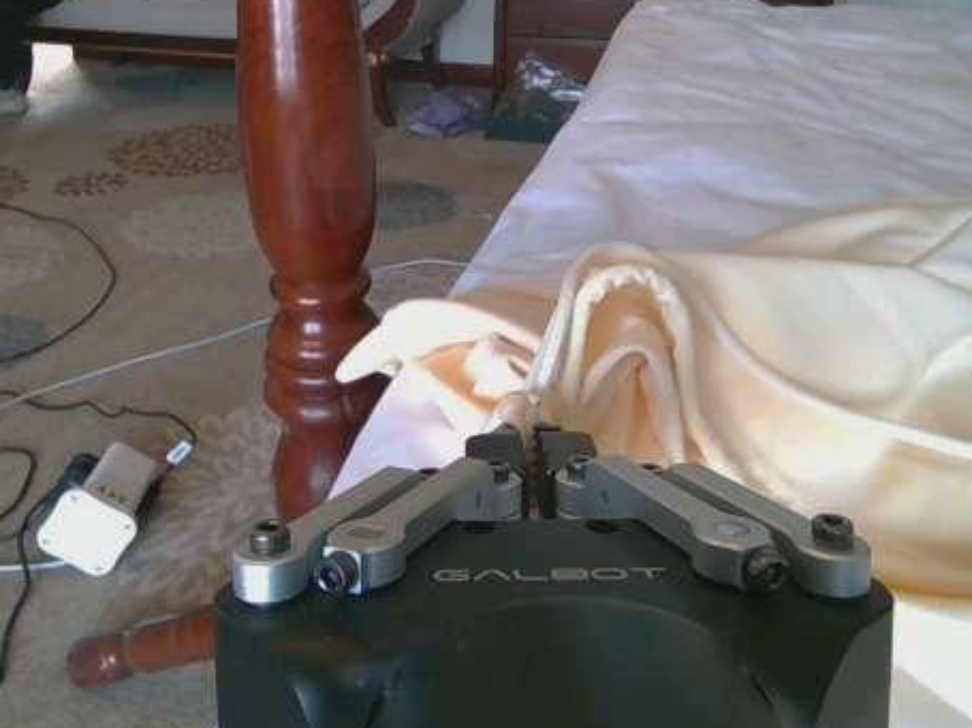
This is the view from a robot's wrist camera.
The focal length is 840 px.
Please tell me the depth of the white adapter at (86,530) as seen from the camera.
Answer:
41.3 in
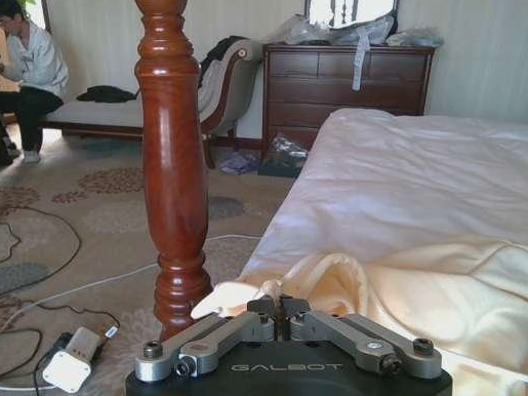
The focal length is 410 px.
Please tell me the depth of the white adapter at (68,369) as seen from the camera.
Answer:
41.0 in
